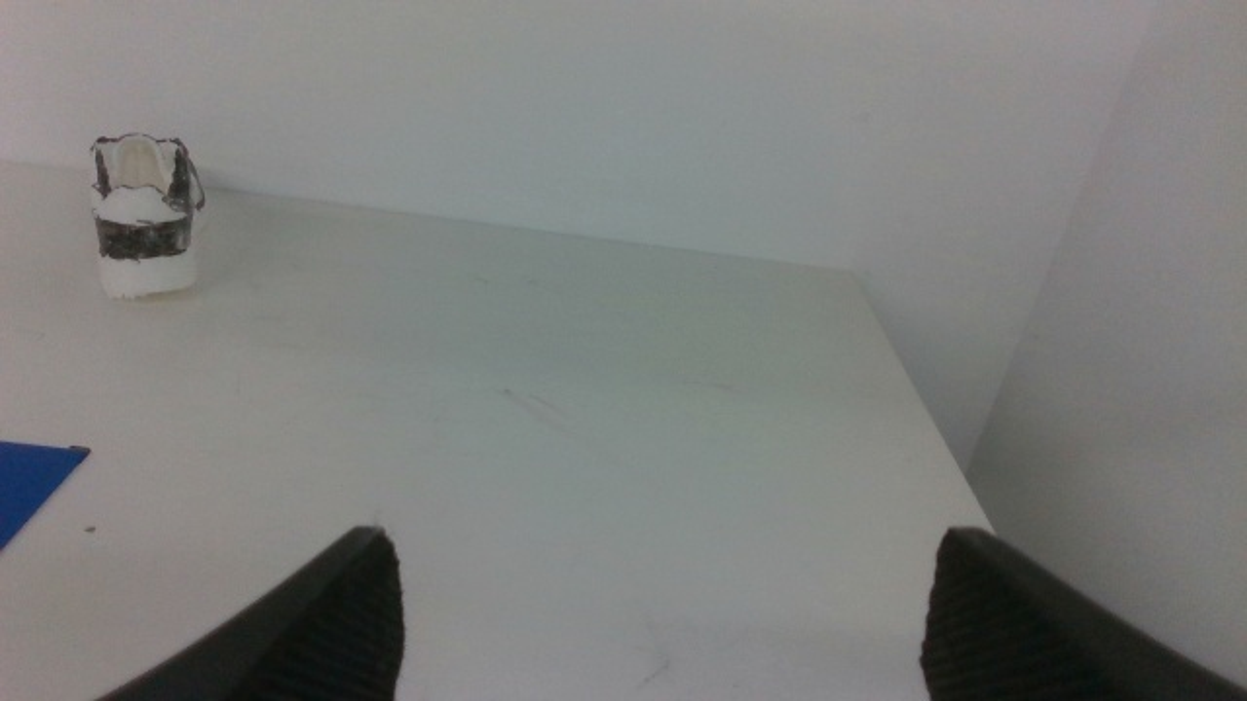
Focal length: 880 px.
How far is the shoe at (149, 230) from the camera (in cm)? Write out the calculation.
Actual span ≈ 8.5 cm
Opposite edges: (146, 134), (151, 294)
Apparent span = √((151 − 146)² + (294 − 134)²) = 160 px
Depth = focal length × actual span ÷ apparent span = 880 × 8.5 ÷ 160 = 46.8 cm
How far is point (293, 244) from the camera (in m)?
0.579
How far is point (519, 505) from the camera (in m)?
0.371
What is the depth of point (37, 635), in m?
0.283
